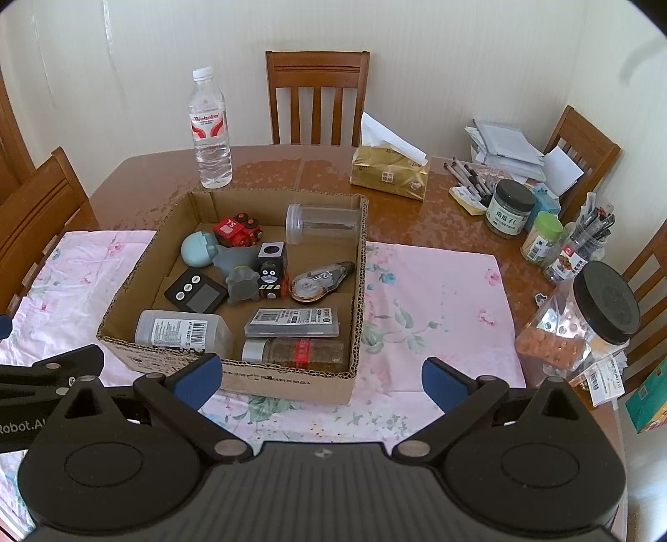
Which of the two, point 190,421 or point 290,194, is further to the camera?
point 290,194

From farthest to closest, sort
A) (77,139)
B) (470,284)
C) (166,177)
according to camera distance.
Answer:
(77,139) > (166,177) > (470,284)

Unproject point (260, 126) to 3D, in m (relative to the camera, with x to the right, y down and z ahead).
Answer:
(-0.271, -0.684, 1.193)

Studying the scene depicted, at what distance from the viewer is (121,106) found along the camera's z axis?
1054 mm

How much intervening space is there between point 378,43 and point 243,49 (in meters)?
0.52

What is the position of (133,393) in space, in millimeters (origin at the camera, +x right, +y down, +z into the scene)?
(-58, 33, 78)

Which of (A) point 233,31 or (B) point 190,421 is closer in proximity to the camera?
(B) point 190,421

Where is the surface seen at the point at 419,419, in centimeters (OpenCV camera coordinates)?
(9.5, 13.3, 27.9)

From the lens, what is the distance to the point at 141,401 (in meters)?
0.07

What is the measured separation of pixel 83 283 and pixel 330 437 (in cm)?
42.1

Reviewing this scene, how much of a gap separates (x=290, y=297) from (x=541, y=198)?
1.435ft

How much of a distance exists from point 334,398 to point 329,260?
183 millimetres

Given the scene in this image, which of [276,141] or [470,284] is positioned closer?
[470,284]

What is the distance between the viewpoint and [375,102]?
1088 millimetres

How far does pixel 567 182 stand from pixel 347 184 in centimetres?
99.1

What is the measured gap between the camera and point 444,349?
0.33m

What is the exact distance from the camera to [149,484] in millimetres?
40

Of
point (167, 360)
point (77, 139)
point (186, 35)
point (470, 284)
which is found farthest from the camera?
point (77, 139)

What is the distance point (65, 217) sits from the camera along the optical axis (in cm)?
50.6

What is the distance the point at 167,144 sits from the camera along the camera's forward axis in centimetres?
124.1

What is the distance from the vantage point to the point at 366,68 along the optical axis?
3.079 feet

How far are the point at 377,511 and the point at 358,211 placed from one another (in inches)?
14.33

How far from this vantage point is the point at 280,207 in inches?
15.98
